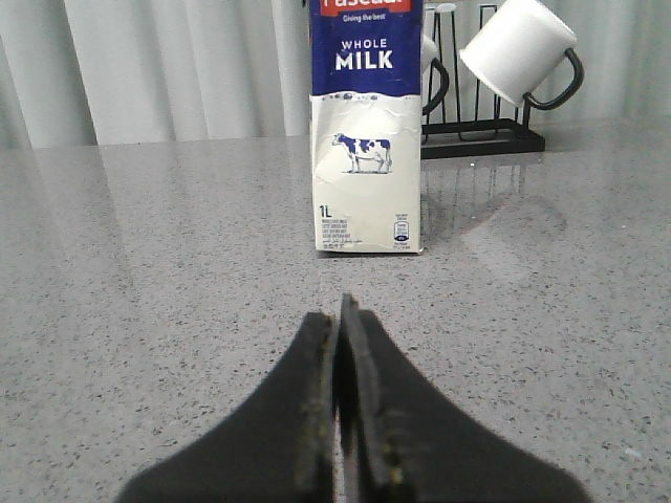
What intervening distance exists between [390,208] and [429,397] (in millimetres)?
276

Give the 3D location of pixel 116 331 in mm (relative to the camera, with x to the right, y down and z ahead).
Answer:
(-128, 60, 302)

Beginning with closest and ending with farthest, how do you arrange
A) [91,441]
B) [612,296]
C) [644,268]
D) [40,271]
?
[91,441], [612,296], [644,268], [40,271]

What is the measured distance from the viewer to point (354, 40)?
316 mm

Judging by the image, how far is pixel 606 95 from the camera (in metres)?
0.76

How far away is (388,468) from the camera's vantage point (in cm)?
6.3

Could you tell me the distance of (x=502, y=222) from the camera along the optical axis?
1.347 ft

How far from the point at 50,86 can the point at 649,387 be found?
0.85 metres

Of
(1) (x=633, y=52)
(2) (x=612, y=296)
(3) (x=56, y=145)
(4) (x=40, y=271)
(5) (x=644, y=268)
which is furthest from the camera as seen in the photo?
(3) (x=56, y=145)

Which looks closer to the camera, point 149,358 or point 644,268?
point 149,358

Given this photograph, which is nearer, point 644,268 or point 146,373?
point 146,373

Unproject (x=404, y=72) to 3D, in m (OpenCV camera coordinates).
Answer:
(0.042, -0.095, 0.316)

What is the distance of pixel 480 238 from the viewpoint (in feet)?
1.27

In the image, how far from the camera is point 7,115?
809 millimetres

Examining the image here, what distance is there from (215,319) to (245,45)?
55.2 cm

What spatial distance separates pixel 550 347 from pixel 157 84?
0.70 meters

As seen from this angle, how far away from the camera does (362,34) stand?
12.37 inches

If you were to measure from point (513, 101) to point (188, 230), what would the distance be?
0.37m

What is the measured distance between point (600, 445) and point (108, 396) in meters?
0.22

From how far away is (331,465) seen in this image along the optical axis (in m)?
0.07

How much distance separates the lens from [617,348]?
25.4 centimetres

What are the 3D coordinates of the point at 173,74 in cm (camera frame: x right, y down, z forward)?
(-24.5, -23.1, 77.7)

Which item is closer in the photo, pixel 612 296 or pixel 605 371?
pixel 605 371
